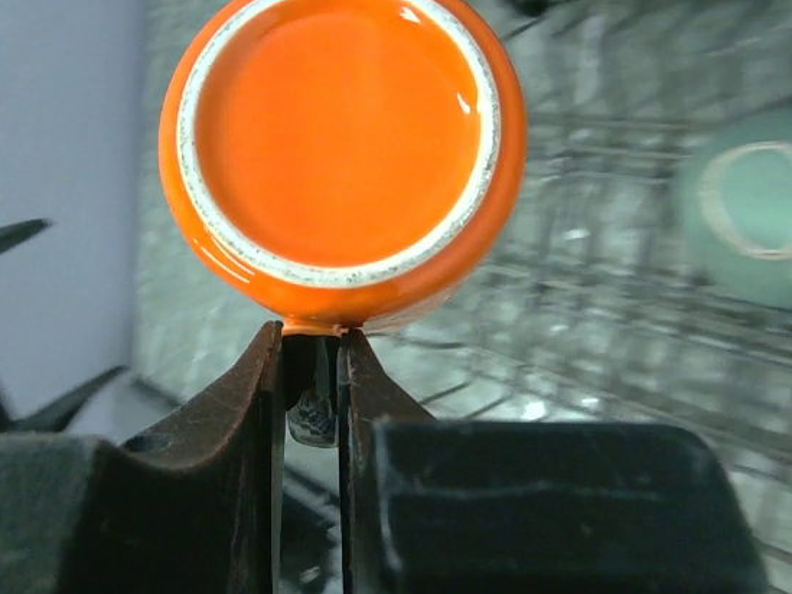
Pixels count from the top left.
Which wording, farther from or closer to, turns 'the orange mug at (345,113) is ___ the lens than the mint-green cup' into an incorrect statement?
farther from

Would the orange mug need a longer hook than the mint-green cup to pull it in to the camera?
no

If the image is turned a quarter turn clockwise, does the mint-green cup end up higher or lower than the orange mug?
lower

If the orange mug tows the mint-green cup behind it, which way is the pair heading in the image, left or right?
left

